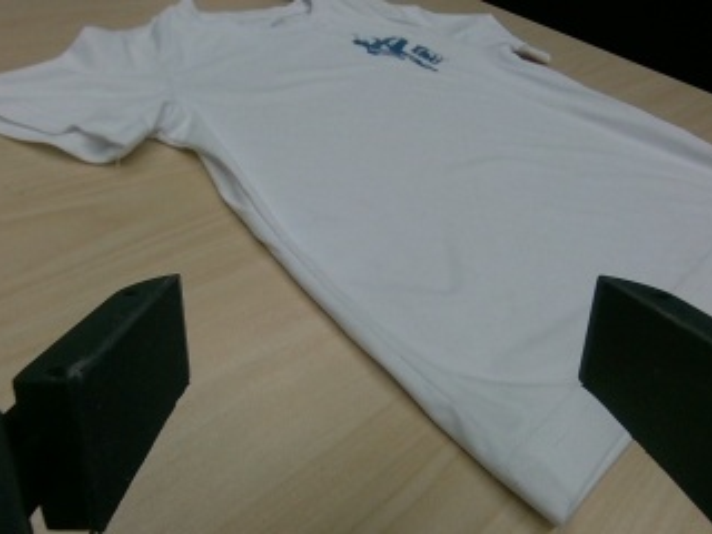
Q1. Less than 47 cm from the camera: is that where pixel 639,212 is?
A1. Yes

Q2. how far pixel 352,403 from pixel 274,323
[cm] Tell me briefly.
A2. Around 4 cm.

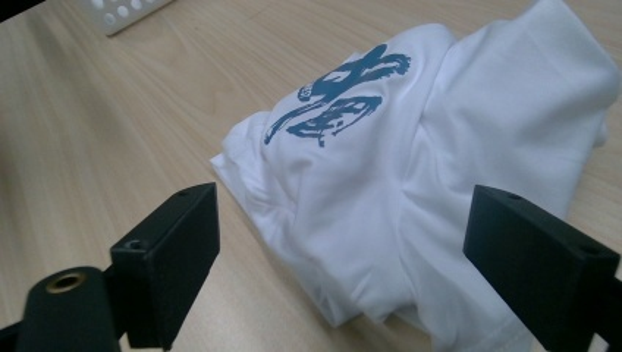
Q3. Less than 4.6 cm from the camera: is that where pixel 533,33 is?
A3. No

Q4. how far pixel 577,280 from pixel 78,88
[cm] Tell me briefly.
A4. Around 34 cm.

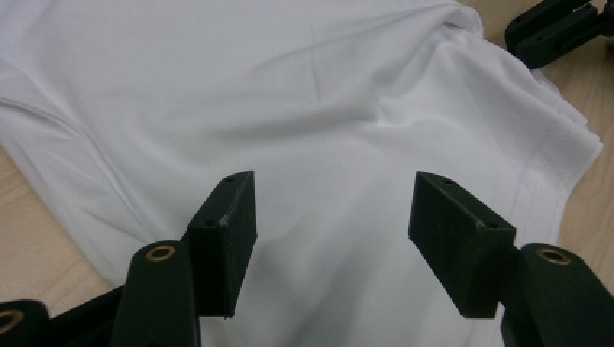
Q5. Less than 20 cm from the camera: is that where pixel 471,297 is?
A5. Yes

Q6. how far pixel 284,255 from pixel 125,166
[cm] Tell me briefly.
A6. Around 8 cm.

